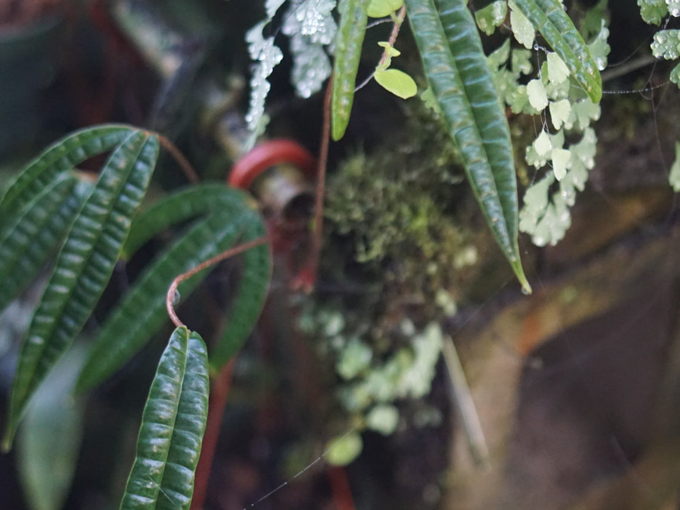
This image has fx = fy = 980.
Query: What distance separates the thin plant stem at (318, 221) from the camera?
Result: Approximately 0.510 metres.
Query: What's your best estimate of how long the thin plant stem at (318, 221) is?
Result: Approximately 0.116 metres.
